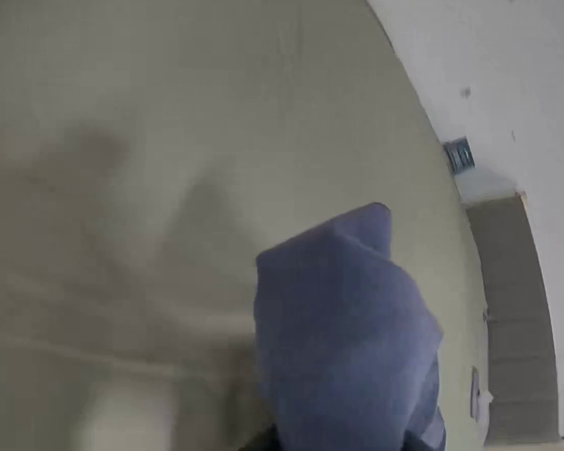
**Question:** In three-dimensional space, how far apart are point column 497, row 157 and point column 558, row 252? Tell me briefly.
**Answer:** Roughly 104.6 cm in a straight line.

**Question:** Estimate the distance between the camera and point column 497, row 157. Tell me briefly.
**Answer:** 108.1 cm, roughly.

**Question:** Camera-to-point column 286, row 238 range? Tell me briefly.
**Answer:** Roughly 20.2 cm from the viewpoint.

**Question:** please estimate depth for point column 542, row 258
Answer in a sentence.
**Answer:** It's 146.1 cm away.

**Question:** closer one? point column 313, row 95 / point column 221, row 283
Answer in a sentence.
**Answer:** Point column 221, row 283 sits closer.

